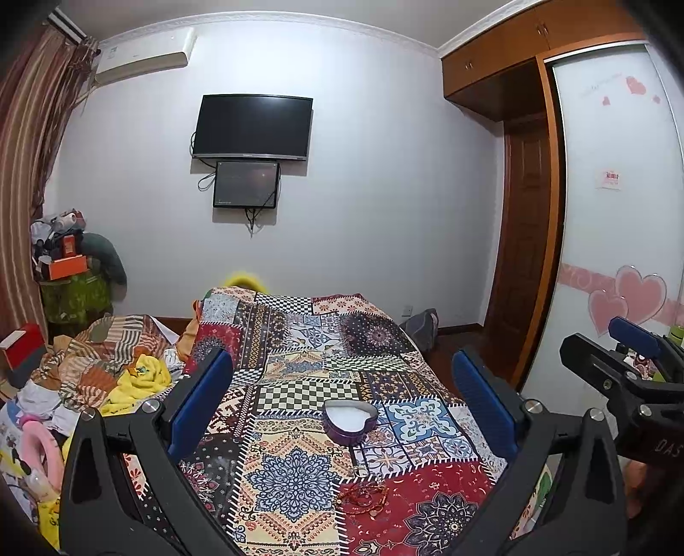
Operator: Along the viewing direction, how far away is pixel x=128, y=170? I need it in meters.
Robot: 1.21 meters.
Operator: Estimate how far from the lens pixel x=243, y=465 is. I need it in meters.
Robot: 0.29 meters.
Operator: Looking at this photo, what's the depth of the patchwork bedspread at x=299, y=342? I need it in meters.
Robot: 0.82 meters.
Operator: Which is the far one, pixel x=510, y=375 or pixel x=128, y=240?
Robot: Pixel x=510, y=375.
